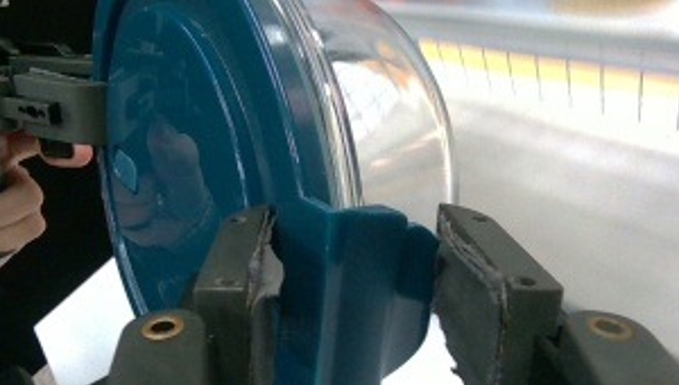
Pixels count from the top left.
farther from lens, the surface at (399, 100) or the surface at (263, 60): The surface at (399, 100).
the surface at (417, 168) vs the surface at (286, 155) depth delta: 5 cm.
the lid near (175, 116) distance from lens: 15 cm.
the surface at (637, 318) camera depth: 28 cm.
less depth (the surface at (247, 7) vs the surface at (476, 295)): The surface at (476, 295).
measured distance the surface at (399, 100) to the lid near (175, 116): 7 cm.
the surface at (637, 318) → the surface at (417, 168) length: 20 cm.
